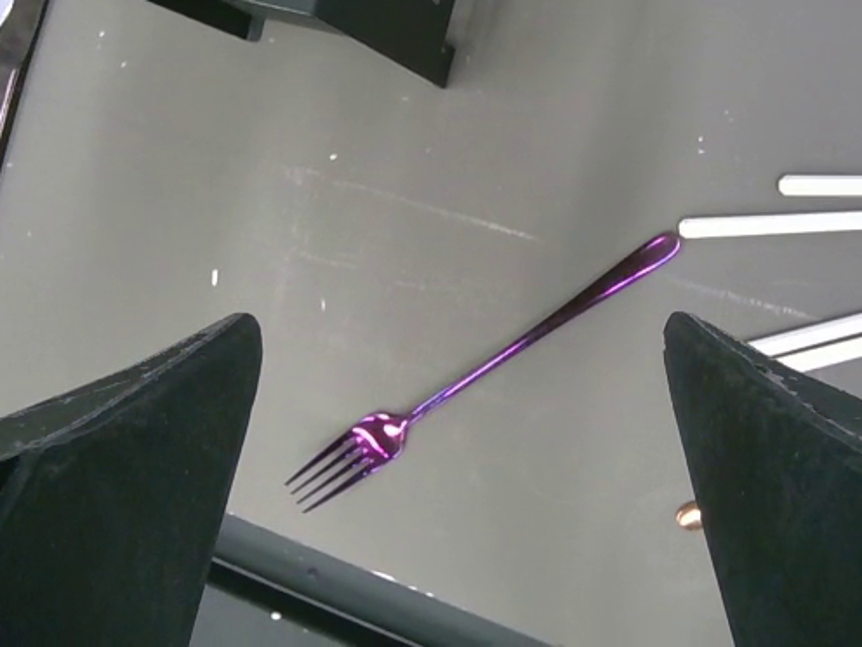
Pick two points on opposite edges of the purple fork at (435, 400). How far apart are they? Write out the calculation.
Real size: about 22.7 cm
Opposite edges: (293, 495), (678, 239)
Apparent size = sqrt((678 - 293)^2 + (495 - 239)^2) = 462 px
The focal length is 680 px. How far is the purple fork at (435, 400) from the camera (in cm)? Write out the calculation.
Depth = focal length * real size / apparent size = 680 * 22.7 / 462 = 33.4 cm
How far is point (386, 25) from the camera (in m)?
0.239
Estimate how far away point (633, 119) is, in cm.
29.6
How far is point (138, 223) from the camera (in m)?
0.358
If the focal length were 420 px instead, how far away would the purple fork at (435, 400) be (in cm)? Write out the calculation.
Depth = focal length * real size / apparent size = 420 * 22.7 / 462 = 20.6 cm
